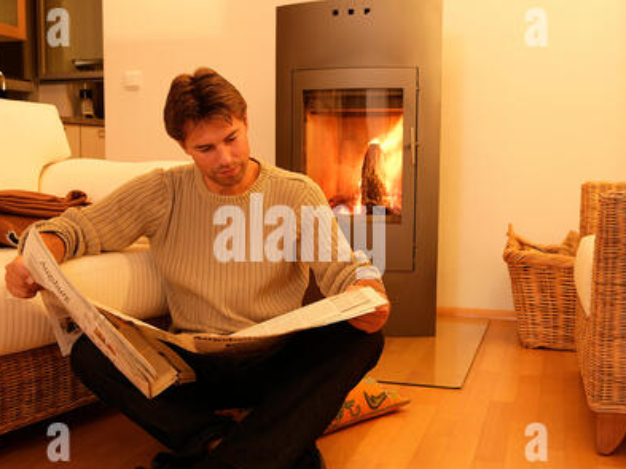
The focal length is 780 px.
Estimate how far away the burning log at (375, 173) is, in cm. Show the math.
Endpoints: (371, 142), (376, 206)
True span ≈ 24.0 cm
Span in pixels = sqrt((376 - 371)^2 + (206 - 142)^2) = 64 px
Depth = focal length * true span / span in pixels = 780 * 24.0 / 64 = 292.5 cm
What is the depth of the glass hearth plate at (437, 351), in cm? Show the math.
Endpoints: (371, 375), (488, 320)
True span ≈ 42.6 cm
Span in pixels = sqrt((488 - 371)^2 + (375 - 320)^2) = 129 px
Depth = focal length * true span / span in pixels = 780 * 42.6 / 129 = 257.6 cm
